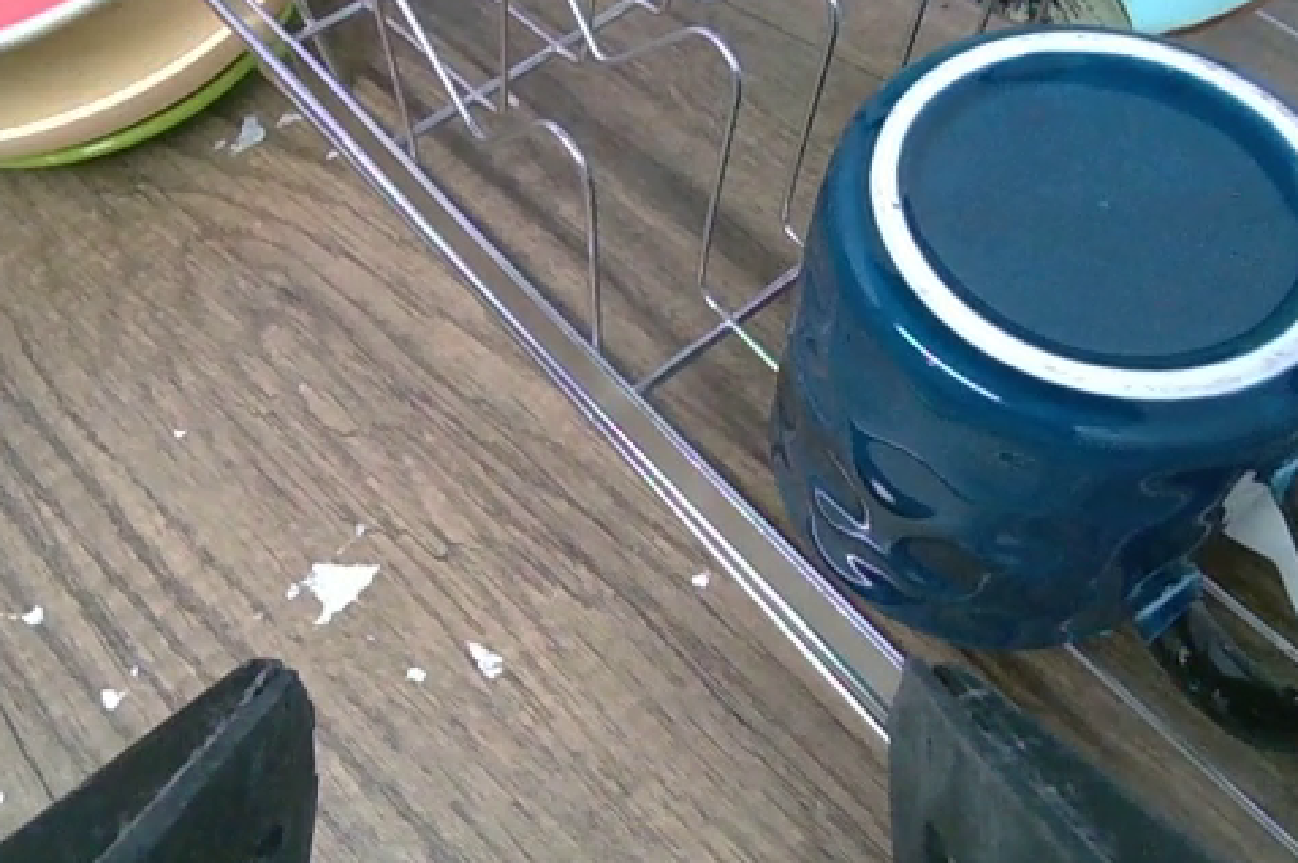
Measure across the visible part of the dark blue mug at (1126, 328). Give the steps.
Physical size ~ 10.4 cm
Endpoints: (1063, 640), (1184, 50)
Apparent size = sqrt((1184 - 1063)**2 + (640 - 50)**2) = 602 px
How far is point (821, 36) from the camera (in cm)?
34.4
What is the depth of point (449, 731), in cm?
23.7
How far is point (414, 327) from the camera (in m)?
0.299
